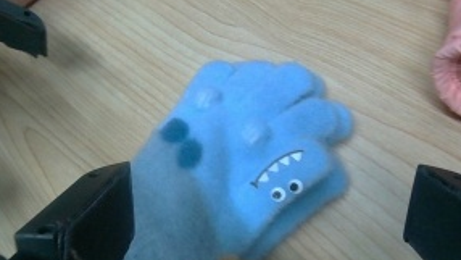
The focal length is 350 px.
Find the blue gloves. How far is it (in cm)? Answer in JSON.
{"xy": [232, 184], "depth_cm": 15.3}
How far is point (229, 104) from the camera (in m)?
0.168
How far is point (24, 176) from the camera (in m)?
0.190
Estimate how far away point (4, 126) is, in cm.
20.9
